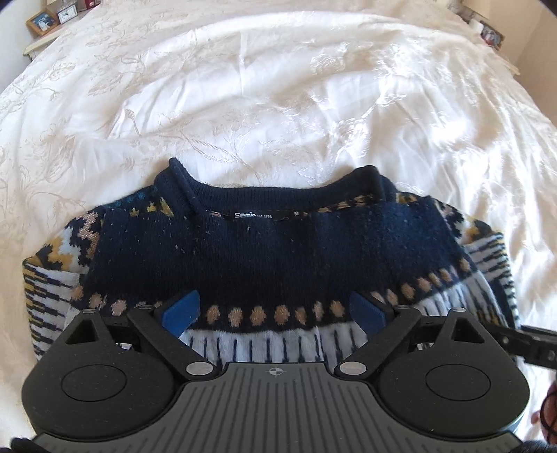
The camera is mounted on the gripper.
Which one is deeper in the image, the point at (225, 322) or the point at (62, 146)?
The point at (62, 146)
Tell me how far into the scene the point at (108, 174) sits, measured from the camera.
~19.3 cm
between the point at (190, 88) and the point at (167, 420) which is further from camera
The point at (190, 88)
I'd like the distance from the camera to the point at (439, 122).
~26.7 cm
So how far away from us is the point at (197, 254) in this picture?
~17.0 cm
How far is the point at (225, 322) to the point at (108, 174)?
~16.5 cm
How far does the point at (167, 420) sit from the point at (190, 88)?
~30.1 cm
